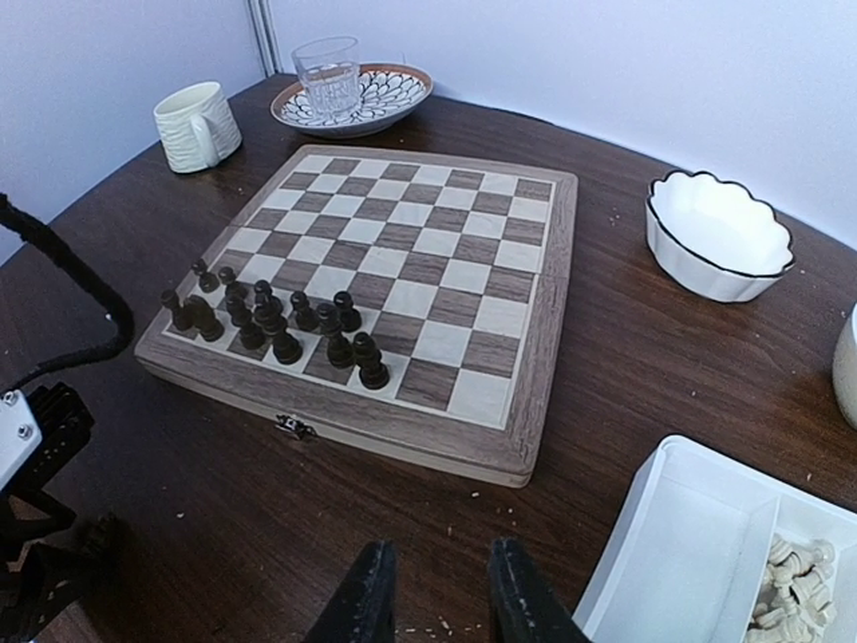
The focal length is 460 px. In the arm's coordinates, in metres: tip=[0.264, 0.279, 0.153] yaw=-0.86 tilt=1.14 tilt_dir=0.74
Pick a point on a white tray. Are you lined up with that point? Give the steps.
White tray: at (670, 535)
Where the gripper would land if lowered vertically: (459, 610)
Offset right in the image ≈ 0.121 m
Offset up in the image ≈ 0.029 m
Image right, in the arm's axes = (cos(yaw), sin(yaw)) = (cos(-0.86), sin(-0.86)) = (0.652, -0.758)
Image up, in the arm's axes = (-sin(yaw), cos(yaw)) = (0.758, 0.652)
Move = offset right × image right + offset up × image up = 0.121 × (0.652, -0.758) + 0.029 × (0.758, 0.652) = (0.101, -0.073) m
Target = tip + move = (0.264, 0.279) + (0.101, -0.073) = (0.365, 0.206) m
Length of the move = √(0.101² + (-0.073)²) = 0.125 m
Lined up (within 0.02 m)? 0.125 ≥ 0.02, so no
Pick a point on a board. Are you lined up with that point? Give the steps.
Board: at (442, 269)
Where the gripper would land if lowered vertically: (459, 610)
Offset right in the image ≈ -0.003 m
Offset up in the image ≈ 0.217 m
Image right, in the arm's axes = (cos(yaw), sin(yaw)) = (cos(-0.86), sin(-0.86)) = (0.652, -0.758)
Image up, in the arm's axes = (-sin(yaw), cos(yaw)) = (0.758, 0.652)
Move = offset right × image right + offset up × image up = -0.003 × (0.652, -0.758) + 0.217 × (0.758, 0.652) = (0.163, 0.144) m
Target = tip + move = (0.264, 0.279) + (0.163, 0.144) = (0.427, 0.423) m
Length of the move = √(0.163² + 0.144²) = 0.217 m
Lined up (within 0.02 m)? 0.217 ≥ 0.02, so no
